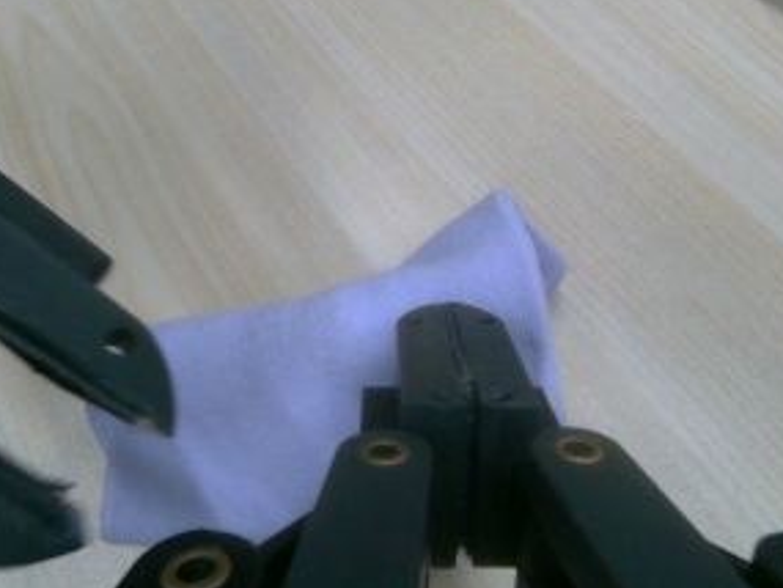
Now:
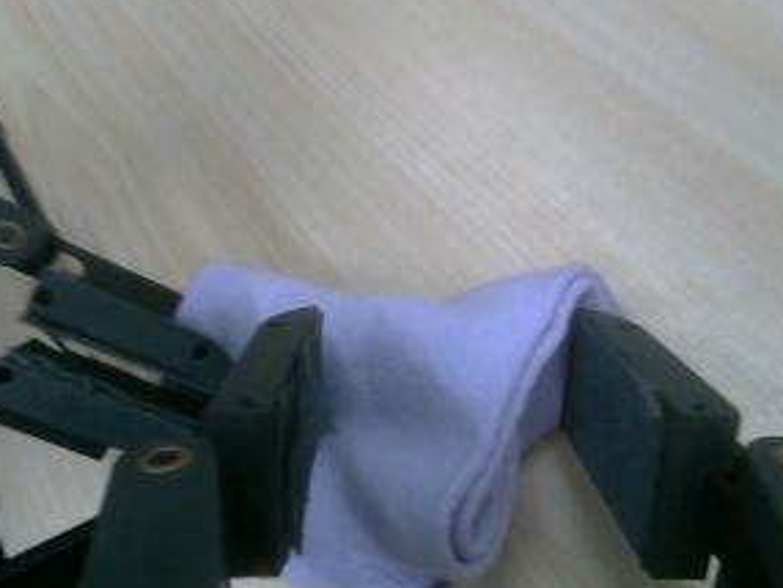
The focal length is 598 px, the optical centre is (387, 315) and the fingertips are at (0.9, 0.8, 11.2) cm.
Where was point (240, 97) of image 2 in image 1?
[263, 68]
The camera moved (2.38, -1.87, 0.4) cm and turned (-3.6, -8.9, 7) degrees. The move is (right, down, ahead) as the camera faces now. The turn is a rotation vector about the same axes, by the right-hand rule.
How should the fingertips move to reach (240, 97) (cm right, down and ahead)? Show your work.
Same point in image 1: (263, 68)
Lens distortion: small
With the camera's turn undone = (263, 68) rotated by (3.6, 8.9, -7) degrees = (324, 41)
Disparity in x = 324 - 240 = 84 px
Pixels from centre = 324 - 387 = -63 px
Depth = (focal length · move right - pixels from centre · move ahead) / disparity = (598 · 2.38 - (-63) · 0.4) / 84 = (1423.24 - (-25.2)) / 84 = 1448.44 / 84 = 17.2 cm
Right of the camera = (x - centre x) · depth / focal length = (240 - 387) · 17.2 / 598 = -4.2 cm
Down from the camera = (y - centre y) · depth / focal length = (97 - 315) · 17.2 / 598 = -6.3 cm
Offset = (right, down, depth) - fingertips = (-4.2, -6.3, 17.2) - (0.9, 0.8, 11.2) = (-5.1, -7.1, 6.0) cm
Between the fingers? no
